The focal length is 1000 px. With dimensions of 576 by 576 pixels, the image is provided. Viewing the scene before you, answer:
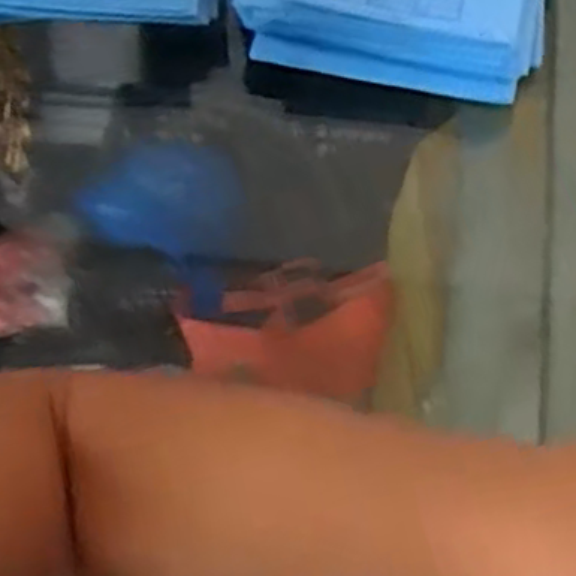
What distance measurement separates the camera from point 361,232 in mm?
1694

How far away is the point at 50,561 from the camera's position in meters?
0.42

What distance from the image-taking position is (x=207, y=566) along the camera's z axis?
39.0 cm

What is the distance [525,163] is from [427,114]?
3.73 inches

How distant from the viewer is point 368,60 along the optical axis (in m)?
0.75

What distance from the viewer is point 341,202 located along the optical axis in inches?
66.37

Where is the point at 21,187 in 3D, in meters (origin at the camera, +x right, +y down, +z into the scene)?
(-0.423, -0.163, 1.631)

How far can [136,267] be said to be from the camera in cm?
136.8

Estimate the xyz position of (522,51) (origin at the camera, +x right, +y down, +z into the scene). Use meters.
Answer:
(0.170, -0.171, 0.701)

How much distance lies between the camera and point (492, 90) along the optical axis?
0.73m

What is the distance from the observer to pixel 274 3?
28.62 inches

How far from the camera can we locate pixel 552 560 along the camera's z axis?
11.08 inches

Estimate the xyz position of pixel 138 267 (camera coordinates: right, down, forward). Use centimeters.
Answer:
(-19.8, -3.1, 136.7)
